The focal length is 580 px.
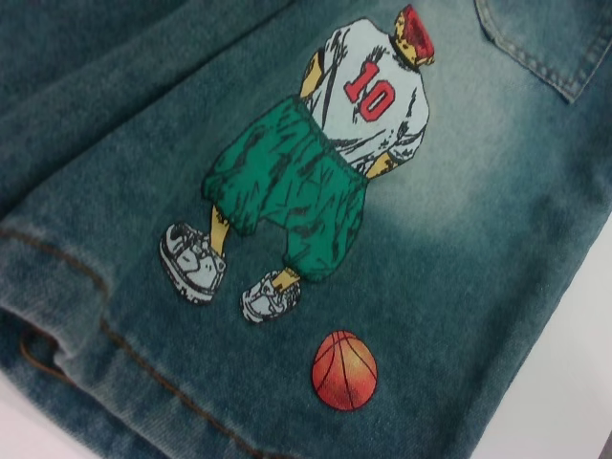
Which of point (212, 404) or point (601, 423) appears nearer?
point (212, 404)

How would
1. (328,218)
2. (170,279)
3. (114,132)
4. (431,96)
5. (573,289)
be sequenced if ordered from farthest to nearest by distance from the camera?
(573,289)
(431,96)
(328,218)
(170,279)
(114,132)

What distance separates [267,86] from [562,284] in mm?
161

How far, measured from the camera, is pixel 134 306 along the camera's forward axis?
0.541 ft

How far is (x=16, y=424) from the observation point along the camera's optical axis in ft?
0.489

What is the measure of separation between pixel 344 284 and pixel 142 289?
0.072 m

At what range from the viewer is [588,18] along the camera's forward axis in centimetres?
31.7

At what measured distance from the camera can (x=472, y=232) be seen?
24.2cm

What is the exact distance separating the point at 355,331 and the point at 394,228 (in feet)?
0.142

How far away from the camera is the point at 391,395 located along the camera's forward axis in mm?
205

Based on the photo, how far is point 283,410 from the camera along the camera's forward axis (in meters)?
0.185

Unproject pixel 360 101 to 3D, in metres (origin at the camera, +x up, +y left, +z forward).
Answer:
(0.049, -0.022, 0.220)

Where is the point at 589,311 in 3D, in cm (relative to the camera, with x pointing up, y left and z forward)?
(-3.8, -14.0, 28.5)

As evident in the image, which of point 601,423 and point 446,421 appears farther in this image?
point 601,423

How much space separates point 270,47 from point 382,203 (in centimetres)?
7.7

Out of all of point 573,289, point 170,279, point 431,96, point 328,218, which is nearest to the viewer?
point 170,279

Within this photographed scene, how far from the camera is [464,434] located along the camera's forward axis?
21.5cm

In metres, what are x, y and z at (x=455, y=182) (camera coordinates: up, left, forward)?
(0.021, -0.065, 0.243)

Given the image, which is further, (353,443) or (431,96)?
(431,96)

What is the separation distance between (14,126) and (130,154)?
0.099 ft

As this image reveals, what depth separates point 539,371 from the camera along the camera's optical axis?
0.256 m

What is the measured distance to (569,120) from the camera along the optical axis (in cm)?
29.3

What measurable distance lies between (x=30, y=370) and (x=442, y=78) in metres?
0.190
